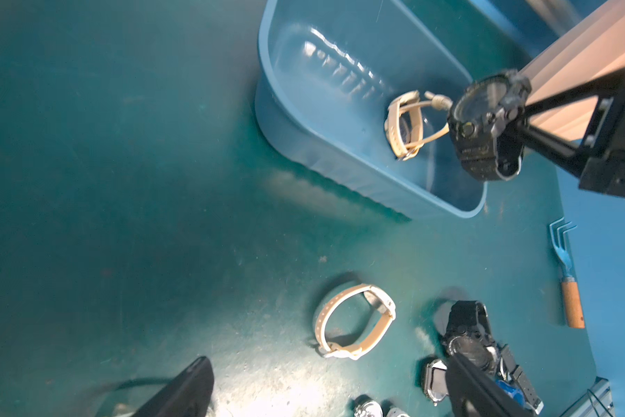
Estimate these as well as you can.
Distance from the jaw tips to the tan watch near (377, 296) along the approach axis?
3.7in ahead.
By how much, and which way, is the tan watch near (377, 296) off to the side of the gripper?
1.6in to the right.
